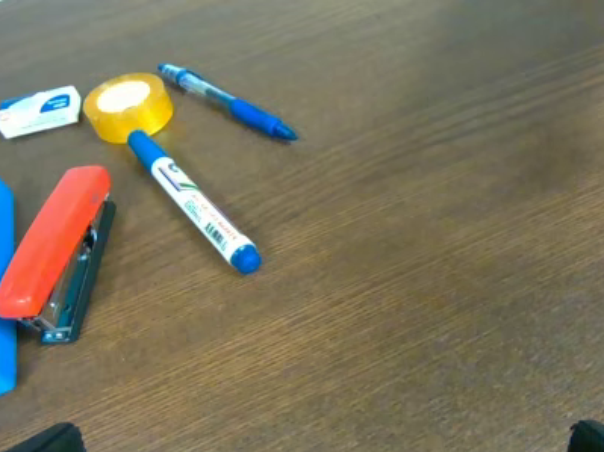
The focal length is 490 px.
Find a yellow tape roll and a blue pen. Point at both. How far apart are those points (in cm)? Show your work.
Yellow tape roll: at (127, 105), depth ≈ 32.1 cm
Blue pen: at (252, 115), depth ≈ 31.7 cm
Offset across the image ≈ 8.3 cm
Depth offset = 32.1 - 31.7 = 0.4 cm
Total distance = √(offset across the image² + depth offset²) = √(8.3² + 0.4²) = 8.3 cm
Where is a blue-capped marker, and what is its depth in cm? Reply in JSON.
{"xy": [235, 247], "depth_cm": 24.9}
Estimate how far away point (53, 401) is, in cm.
22.7
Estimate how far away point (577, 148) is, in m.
0.28
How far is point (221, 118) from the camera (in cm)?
33.5
